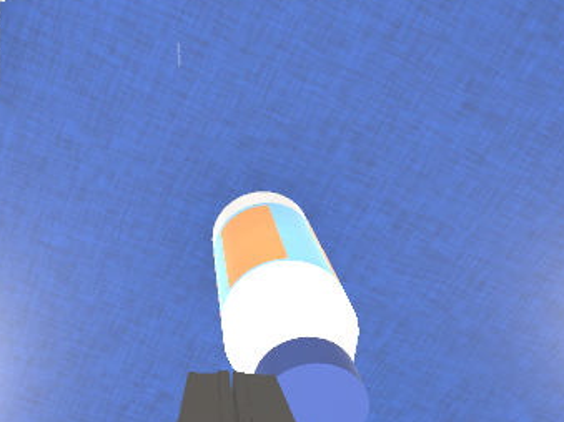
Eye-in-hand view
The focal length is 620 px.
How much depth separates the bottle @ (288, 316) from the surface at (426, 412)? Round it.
About 6 inches.
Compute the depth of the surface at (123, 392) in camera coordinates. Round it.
About 12 inches.
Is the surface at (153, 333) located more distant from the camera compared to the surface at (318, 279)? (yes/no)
Yes.
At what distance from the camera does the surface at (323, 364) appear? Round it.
About 6 inches.
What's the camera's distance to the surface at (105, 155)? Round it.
About 10 inches.
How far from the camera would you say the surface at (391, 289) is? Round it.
About 12 inches.
